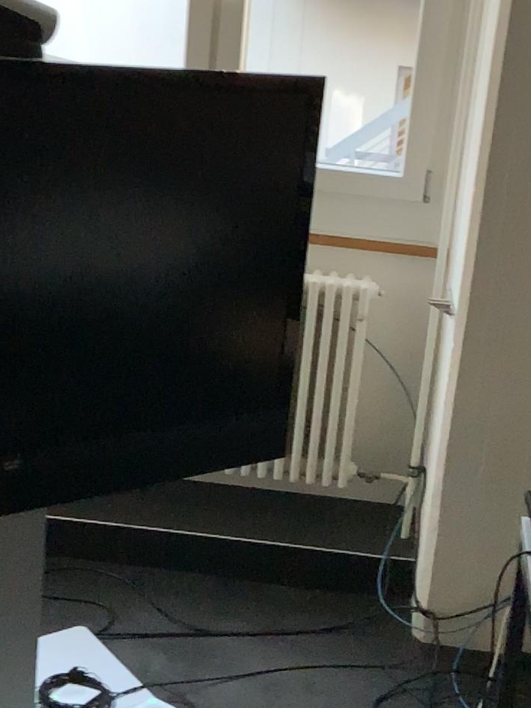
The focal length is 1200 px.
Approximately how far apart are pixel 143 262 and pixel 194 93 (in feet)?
1.11

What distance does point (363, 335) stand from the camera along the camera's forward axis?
3.33 metres

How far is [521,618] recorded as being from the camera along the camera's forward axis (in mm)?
2164

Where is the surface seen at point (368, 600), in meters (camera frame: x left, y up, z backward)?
(-0.28, -0.65, -3.20)

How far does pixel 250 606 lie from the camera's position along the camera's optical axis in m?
3.14

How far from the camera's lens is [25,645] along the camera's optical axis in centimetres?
243

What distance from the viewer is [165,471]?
2466 mm

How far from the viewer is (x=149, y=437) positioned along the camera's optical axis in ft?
7.97

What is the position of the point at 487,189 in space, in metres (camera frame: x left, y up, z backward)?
(-0.51, 0.37, -2.69)

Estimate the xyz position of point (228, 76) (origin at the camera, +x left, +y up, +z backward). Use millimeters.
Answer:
(74, 549, -2353)

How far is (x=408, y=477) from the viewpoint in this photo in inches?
137

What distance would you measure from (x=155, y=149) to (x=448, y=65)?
1.16 metres

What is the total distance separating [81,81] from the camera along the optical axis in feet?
6.92

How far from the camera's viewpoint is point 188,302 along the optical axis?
2.39 metres
